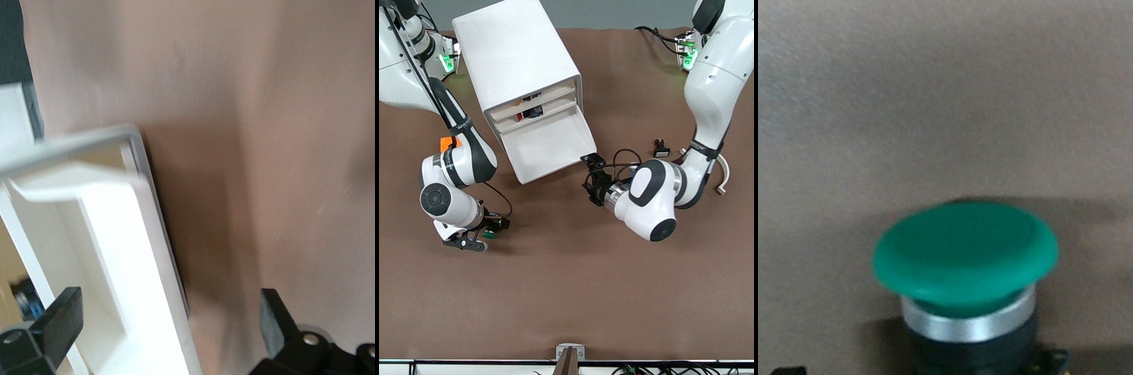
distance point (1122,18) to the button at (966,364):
8.0 centimetres
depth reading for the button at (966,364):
13.2 centimetres
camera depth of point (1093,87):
13.5 centimetres
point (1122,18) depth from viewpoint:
12.9 centimetres
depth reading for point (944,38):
13.9 centimetres
